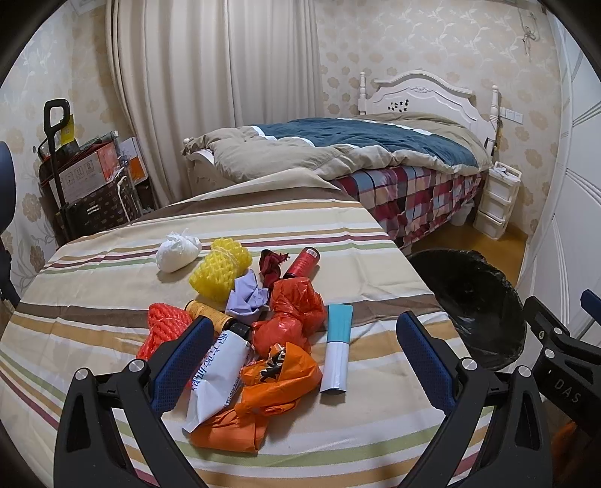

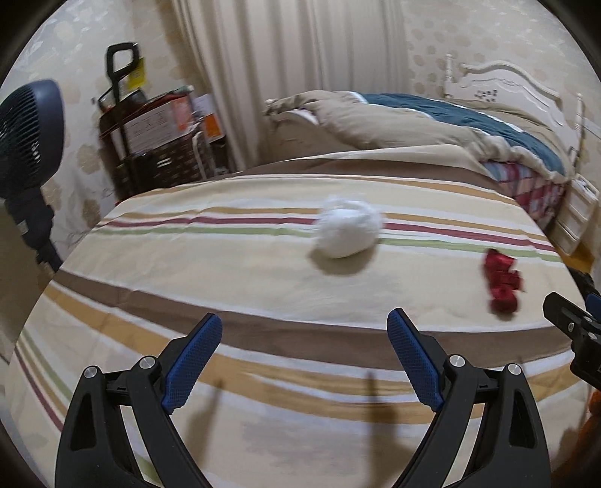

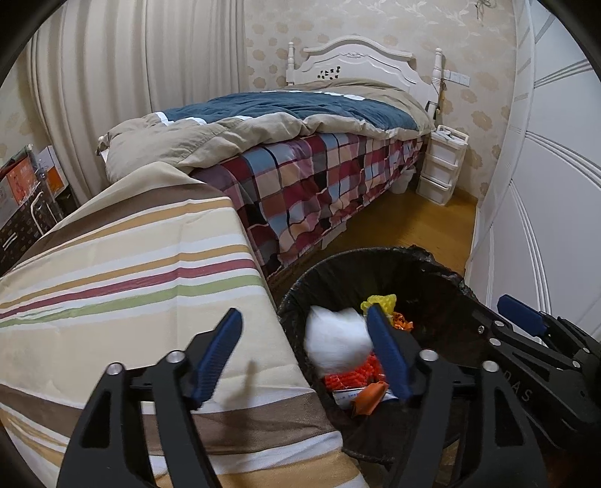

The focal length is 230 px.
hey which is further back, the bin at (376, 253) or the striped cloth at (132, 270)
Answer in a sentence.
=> Of the bin at (376, 253) and the striped cloth at (132, 270), the more distant from the viewpoint is the bin.
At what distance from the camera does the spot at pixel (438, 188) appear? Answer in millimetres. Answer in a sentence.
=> The z-distance from the camera to the spot at pixel (438, 188) is 1449 mm.
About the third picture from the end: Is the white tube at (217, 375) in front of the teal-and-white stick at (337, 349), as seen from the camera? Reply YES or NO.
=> YES
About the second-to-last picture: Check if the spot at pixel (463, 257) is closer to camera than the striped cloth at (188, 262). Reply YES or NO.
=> YES
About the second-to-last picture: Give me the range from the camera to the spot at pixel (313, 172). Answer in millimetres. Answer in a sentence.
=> The camera is separated from the spot at pixel (313, 172) by 328 mm.
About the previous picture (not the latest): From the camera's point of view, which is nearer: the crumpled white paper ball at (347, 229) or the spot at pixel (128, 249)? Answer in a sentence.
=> Depth-wise, of the crumpled white paper ball at (347, 229) and the spot at pixel (128, 249), the nearer is the crumpled white paper ball at (347, 229).
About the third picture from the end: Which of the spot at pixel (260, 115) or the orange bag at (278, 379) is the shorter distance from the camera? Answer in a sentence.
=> Comparing the spot at pixel (260, 115) with the orange bag at (278, 379), the nearer to the camera is the orange bag at (278, 379).
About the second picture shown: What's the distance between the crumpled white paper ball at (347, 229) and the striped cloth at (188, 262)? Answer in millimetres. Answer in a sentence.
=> As the crow flies, the crumpled white paper ball at (347, 229) to the striped cloth at (188, 262) is 159 mm.
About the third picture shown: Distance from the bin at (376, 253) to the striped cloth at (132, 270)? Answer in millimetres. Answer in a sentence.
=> The bin at (376, 253) lies at a distance from the striped cloth at (132, 270) of about 299 mm.
